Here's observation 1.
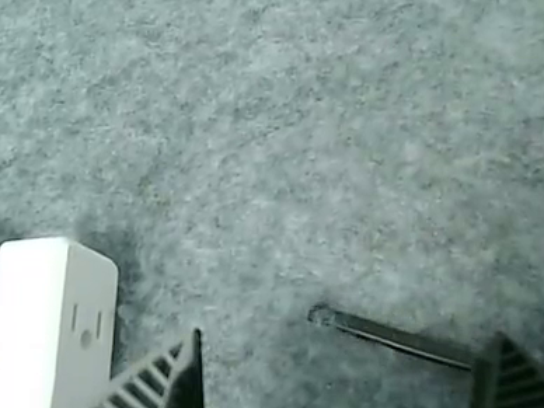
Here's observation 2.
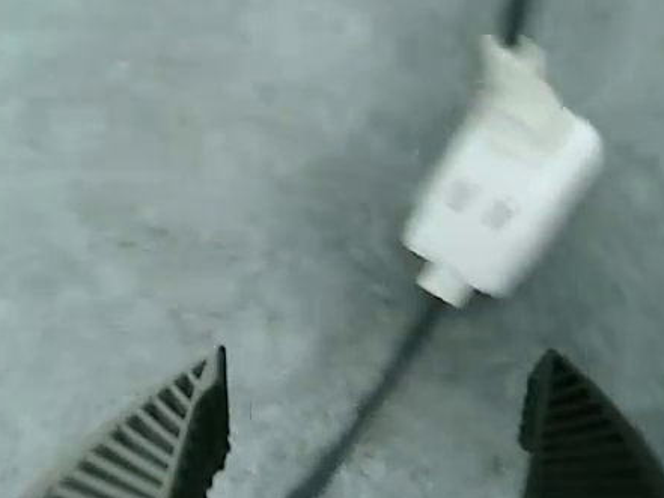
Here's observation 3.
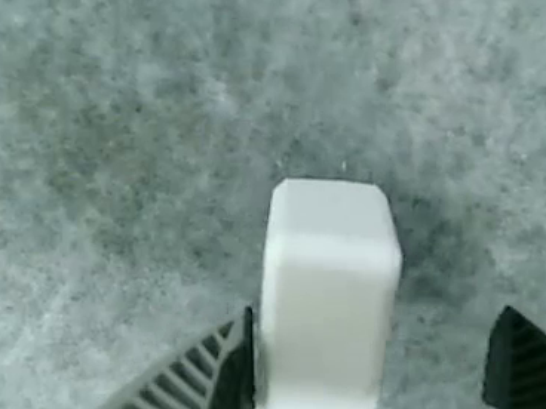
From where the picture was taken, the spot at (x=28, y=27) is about 4.8 inches away.
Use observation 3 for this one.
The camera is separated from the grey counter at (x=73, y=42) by 4.7 inches.
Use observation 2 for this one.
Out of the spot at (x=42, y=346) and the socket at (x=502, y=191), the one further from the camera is the spot at (x=42, y=346).
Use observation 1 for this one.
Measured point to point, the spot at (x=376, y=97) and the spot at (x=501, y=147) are 1.4 inches apart.
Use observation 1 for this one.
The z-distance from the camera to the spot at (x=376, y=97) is 6.8 inches.
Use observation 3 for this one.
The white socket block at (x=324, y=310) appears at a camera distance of 4.1 inches.
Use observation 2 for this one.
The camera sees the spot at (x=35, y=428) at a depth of 9.5 inches.
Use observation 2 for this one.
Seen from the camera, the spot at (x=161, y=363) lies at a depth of 8.6 inches.
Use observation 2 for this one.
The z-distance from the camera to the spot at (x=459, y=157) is 7.0 inches.
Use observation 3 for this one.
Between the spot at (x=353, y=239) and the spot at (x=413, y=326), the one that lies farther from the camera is the spot at (x=413, y=326).
